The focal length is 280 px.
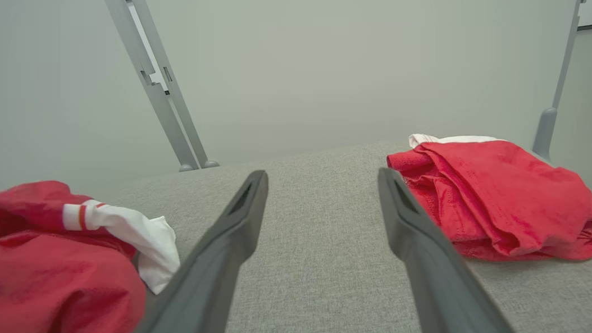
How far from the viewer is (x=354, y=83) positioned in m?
0.67

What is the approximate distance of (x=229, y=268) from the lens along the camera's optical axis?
2.95 inches

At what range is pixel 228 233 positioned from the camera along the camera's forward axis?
0.266 ft

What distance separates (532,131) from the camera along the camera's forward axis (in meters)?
0.72

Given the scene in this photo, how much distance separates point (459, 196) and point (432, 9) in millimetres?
545

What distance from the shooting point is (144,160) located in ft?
2.61

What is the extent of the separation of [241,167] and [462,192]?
336 millimetres

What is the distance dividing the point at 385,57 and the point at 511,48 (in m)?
0.31

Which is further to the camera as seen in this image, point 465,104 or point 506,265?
point 465,104

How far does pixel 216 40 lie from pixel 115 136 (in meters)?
0.39

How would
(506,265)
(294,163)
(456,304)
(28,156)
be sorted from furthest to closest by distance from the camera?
(28,156) → (294,163) → (506,265) → (456,304)

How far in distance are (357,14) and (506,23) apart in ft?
1.15

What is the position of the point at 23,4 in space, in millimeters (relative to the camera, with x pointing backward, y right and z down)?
(-595, -598, -355)

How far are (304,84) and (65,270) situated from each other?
0.59 metres

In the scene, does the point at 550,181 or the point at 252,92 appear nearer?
the point at 550,181

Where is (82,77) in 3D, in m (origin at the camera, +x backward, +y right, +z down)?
(-0.679, -0.517, -0.215)

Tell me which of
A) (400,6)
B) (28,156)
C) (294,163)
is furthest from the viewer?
(28,156)

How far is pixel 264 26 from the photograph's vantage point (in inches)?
24.25

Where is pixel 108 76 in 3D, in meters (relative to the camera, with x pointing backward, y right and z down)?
(-0.680, -0.454, -0.218)

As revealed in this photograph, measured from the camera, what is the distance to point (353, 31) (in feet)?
2.02

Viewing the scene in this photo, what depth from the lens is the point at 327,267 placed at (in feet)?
0.81

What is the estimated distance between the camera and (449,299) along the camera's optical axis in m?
0.06

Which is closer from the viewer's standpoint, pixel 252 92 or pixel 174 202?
pixel 174 202
